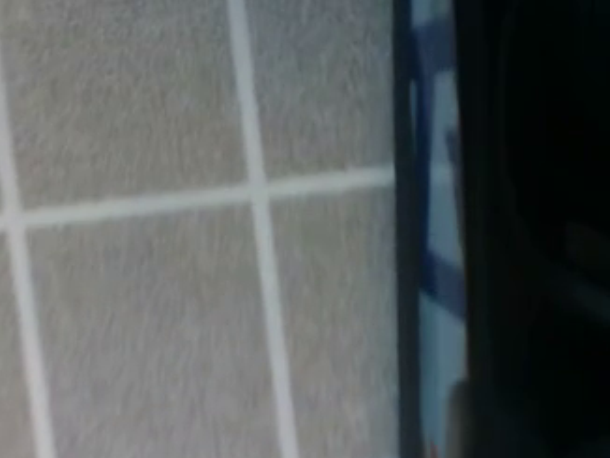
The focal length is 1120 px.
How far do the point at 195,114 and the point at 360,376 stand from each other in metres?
0.051

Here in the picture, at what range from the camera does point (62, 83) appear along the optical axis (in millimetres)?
180

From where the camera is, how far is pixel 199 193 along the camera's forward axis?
183 mm

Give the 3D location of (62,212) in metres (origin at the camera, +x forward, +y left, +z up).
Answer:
(0.181, 0.039, 0.003)

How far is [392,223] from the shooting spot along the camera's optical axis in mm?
185

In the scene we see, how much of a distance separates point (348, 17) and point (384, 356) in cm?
5.6

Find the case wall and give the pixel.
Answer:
[427,159]

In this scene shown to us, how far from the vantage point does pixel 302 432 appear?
0.616ft

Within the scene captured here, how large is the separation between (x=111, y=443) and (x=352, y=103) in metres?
0.069

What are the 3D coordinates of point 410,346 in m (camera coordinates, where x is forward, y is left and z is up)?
(0.187, -0.018, -0.020)

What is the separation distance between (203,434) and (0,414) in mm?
34

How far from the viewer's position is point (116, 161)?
0.182 m

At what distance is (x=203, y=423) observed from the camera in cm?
18.7

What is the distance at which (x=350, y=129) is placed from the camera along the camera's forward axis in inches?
7.23

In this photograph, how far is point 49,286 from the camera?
18.2 cm
